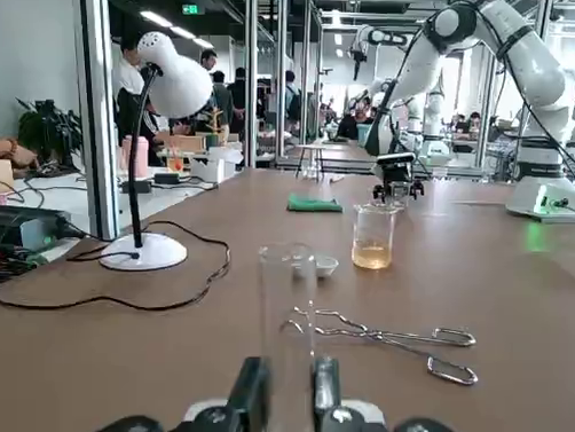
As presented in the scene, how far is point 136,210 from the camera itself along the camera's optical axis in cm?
72.6

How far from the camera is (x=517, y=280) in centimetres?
70.0

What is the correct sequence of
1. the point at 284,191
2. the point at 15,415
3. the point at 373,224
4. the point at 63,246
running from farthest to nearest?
the point at 284,191, the point at 63,246, the point at 373,224, the point at 15,415

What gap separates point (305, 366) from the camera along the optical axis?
0.137 m

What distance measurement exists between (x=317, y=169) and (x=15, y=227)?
48.47 inches

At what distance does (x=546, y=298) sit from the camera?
2.052ft

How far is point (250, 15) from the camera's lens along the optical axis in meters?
2.066

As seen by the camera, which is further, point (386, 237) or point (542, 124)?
point (542, 124)

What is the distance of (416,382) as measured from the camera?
41.5cm

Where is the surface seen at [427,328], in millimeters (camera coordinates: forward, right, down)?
(525, 171, 137)

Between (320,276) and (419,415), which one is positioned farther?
(320,276)

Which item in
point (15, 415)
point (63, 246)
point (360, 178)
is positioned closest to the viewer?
point (15, 415)

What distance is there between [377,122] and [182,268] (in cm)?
93.3

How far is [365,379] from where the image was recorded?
417 mm

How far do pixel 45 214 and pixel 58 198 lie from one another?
1.614 ft

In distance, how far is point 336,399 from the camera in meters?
0.120

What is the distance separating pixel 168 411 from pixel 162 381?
48mm

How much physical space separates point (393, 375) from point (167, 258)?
44.5cm

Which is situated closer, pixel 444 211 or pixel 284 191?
pixel 444 211

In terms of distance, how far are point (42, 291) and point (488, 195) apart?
139.8cm

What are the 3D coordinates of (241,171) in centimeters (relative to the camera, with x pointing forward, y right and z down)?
(201.8, -20.4, -19.7)

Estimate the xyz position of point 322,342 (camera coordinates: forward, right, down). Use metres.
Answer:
(0.490, 0.039, 0.141)

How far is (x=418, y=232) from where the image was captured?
99.2cm
